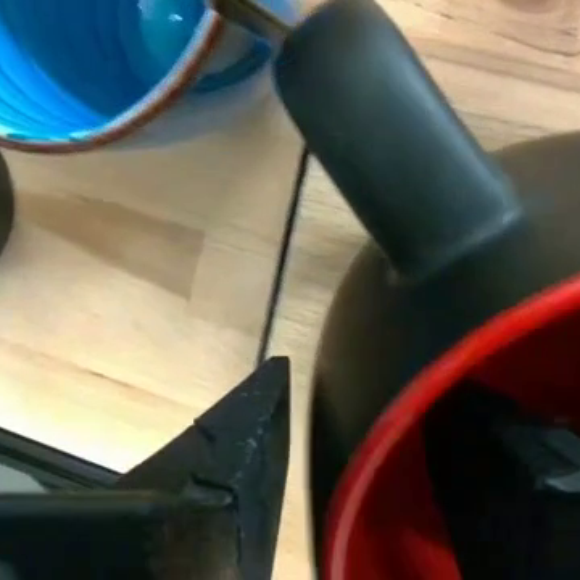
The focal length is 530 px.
1. Toward which side edge of the image should the blue mug be moved to line up with the gripper?
right
2. what move in the camera's directions, left/right, up/down and forward/back, gets the handle at 419,179 to where the blue mug at 44,71 is?
left: 9 cm, then up: 4 cm, then forward: 7 cm
